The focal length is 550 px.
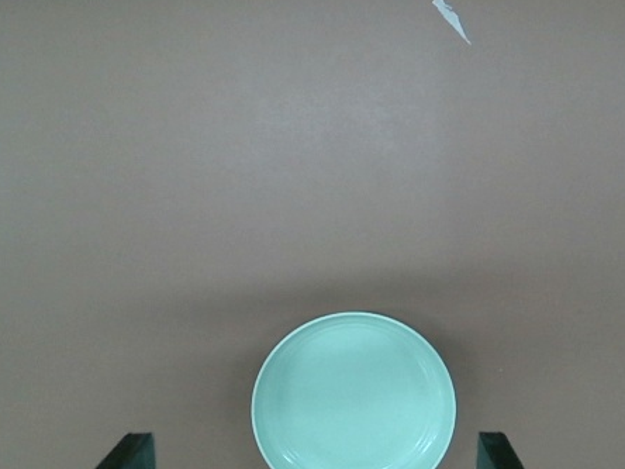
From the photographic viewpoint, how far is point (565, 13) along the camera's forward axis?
503mm

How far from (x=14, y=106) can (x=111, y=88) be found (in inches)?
3.71

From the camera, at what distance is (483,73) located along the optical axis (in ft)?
1.68

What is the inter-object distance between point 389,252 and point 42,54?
37.9 cm

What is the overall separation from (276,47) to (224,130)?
0.304 ft

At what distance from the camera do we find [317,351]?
53.7cm

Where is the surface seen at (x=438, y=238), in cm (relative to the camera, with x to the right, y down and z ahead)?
(12.4, 0.4, 52.8)

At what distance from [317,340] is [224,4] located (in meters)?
0.33

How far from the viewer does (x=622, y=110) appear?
0.51m

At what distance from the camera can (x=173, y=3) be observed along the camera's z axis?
1.709 ft

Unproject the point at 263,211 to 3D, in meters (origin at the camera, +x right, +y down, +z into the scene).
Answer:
(-0.046, -0.022, 0.534)

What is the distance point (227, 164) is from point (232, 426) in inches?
10.31

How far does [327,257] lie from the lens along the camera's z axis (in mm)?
535

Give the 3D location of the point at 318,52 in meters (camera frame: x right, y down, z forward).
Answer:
(0.007, -0.172, 0.518)

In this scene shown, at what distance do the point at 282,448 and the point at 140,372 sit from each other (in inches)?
6.32

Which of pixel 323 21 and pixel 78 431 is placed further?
pixel 78 431

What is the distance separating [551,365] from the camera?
1.751ft

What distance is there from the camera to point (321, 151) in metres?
0.53

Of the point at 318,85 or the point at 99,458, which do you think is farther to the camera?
the point at 99,458

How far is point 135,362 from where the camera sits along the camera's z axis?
554 millimetres
